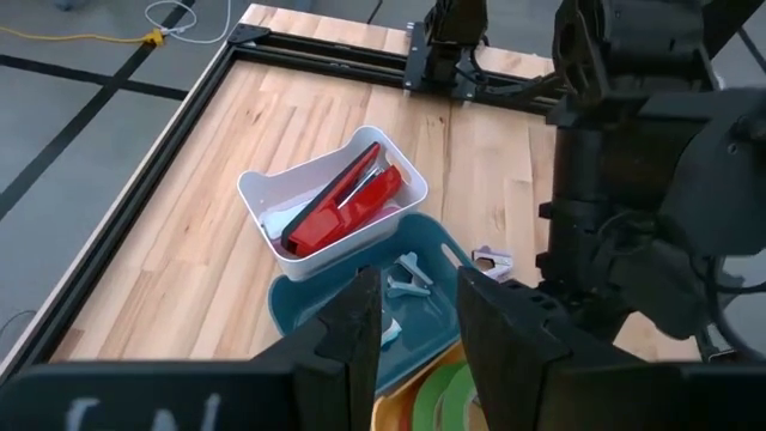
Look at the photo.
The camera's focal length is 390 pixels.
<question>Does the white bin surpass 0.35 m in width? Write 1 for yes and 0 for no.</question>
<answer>0</answer>
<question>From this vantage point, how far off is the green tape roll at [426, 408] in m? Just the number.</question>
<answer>0.346</answer>
